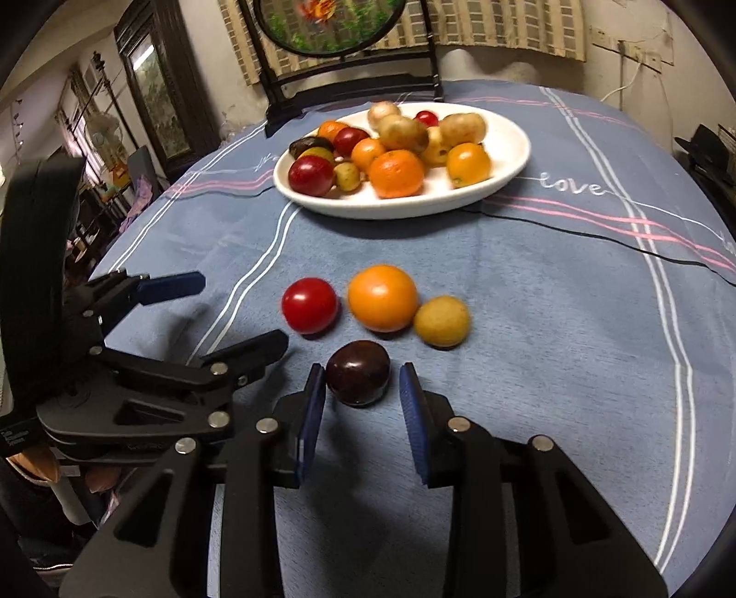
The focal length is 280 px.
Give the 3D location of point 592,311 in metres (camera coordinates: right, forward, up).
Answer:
(0.132, 0.125, -0.006)

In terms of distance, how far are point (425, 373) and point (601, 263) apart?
14.3cm

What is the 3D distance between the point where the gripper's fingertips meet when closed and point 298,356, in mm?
46

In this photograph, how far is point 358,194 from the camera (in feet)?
0.775

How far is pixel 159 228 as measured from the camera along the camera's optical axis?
0.331 m

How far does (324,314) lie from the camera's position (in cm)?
15.0

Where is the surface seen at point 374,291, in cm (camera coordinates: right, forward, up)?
(0.5, 13.6, 0.4)

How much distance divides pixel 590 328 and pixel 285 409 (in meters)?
0.157

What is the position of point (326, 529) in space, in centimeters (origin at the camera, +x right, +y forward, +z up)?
(-1.6, 9.3, -10.0)

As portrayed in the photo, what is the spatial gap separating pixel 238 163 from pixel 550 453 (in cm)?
50.4

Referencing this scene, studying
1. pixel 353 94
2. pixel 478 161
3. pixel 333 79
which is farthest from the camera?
pixel 333 79

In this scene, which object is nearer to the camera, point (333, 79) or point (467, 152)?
point (467, 152)

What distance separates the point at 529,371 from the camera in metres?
0.118

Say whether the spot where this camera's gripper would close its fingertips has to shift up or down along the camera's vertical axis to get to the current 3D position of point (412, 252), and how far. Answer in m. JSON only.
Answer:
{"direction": "up", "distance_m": 0.068}

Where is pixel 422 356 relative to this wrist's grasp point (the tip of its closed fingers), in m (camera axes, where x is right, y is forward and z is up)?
(0.028, 0.009, 0.008)

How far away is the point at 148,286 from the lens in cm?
14.3

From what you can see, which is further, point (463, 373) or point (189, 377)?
point (463, 373)

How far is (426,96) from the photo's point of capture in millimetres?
451

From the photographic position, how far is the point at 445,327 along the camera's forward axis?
5.03 inches

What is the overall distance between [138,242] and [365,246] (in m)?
0.379

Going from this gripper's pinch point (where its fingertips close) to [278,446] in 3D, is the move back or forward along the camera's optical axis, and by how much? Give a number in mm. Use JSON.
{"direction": "back", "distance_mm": 59}

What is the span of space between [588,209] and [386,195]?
6.71 inches

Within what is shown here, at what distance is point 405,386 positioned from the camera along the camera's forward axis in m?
0.106

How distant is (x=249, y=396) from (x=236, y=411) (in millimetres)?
12

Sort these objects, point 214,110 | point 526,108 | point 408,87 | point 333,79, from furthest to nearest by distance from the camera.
point 214,110, point 333,79, point 408,87, point 526,108

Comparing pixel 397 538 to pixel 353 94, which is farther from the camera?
pixel 353 94

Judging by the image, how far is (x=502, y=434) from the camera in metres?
0.104
